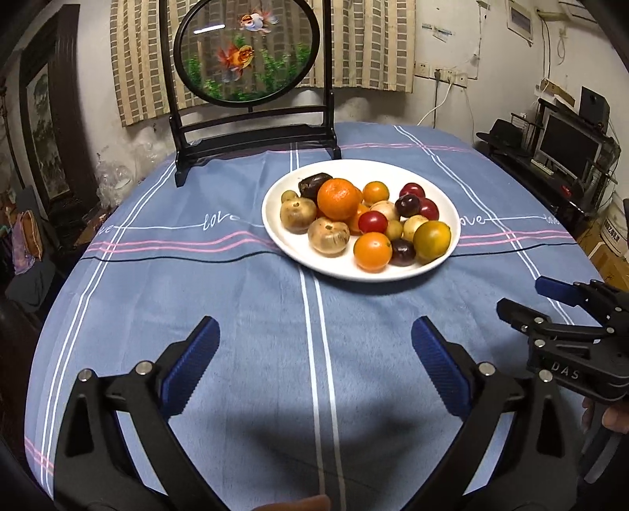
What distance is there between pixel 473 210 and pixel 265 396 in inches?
15.18

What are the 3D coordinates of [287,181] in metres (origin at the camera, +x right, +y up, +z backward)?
(-0.039, 0.101, -0.346)

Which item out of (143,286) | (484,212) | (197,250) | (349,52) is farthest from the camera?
(349,52)

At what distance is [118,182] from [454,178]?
1.519 metres

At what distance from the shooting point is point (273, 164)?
46.2cm

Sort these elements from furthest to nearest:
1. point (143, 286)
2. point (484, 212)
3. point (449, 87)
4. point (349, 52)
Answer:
point (449, 87) → point (349, 52) → point (484, 212) → point (143, 286)

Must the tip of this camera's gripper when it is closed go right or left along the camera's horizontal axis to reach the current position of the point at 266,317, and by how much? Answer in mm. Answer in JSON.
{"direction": "left", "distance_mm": 44}

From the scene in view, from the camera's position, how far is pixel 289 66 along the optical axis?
0.390 m

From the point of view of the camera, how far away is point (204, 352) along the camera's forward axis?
9.0 centimetres

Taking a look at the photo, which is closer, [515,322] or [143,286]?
[515,322]

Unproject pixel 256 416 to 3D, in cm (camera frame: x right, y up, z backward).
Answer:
(-4.4, -12.7, -14.8)

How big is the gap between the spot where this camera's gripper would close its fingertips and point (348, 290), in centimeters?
10.9

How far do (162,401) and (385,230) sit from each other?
24.6cm

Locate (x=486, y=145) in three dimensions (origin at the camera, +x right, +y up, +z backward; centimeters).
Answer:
(100.3, 60.4, -104.8)

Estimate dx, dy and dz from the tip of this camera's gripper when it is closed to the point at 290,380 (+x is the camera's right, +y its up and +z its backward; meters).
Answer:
(-0.019, -0.070, -0.042)

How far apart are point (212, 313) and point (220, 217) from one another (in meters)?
0.143

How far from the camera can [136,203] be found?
14.57 inches

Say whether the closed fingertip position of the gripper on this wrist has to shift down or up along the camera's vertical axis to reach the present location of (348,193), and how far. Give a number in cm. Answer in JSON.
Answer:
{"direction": "up", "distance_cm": 9.3}

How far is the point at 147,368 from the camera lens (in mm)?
62

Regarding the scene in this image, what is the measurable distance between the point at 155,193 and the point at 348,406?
487 mm

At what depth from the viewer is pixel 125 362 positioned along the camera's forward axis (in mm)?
167

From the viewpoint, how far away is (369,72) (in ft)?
2.549

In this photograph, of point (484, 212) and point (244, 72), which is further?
point (244, 72)

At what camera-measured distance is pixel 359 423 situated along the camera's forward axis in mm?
144

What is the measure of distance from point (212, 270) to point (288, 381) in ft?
0.505

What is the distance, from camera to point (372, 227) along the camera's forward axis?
249mm

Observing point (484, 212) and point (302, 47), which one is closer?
point (484, 212)
